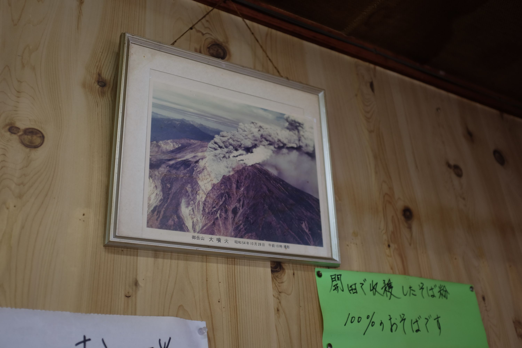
Which is closer to where the photo was taken from, the spot at (344, 99) or the photograph of erupting volcano at pixel (232, 169)? Answer: The photograph of erupting volcano at pixel (232, 169).
Quick check: how far is the photograph of erupting volcano at pixel (232, 169) from the spot at (194, 31)? Answer: 0.31 m.
I need the actual distance from the framed photograph at pixel (218, 160) to the spot at (19, 211), not the on-screen one. Answer: 0.37 m.
The framed photograph at pixel (218, 160) vs the spot at (19, 211), which is nearer the lens? Answer: The spot at (19, 211).
Can you tell how far the spot at (194, 31) is from the camera? Answer: 1.38 m.
Compute the norm of the vector from the spot at (344, 99) to the spot at (329, 76). Answer: 0.06 m.
What depth would a depth sensor at the camera report for the spot at (329, 76)? Answer: 1.54 m.
